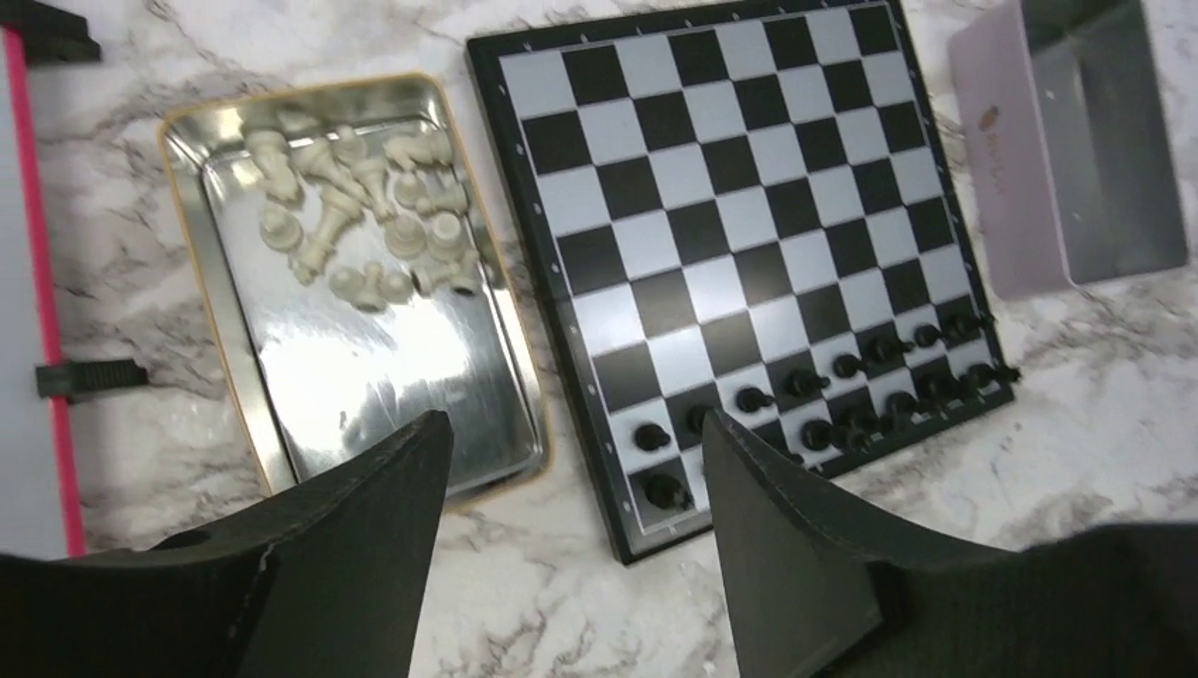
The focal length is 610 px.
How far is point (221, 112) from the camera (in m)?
0.25
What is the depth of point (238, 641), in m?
0.06
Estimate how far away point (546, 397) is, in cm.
32.7
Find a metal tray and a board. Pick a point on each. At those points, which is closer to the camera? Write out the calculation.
Metal tray: at (338, 370), depth ≈ 29.5 cm
Board: at (716, 141), depth ≈ 34.5 cm
Depths: 29.5 < 34.5
Closer: metal tray
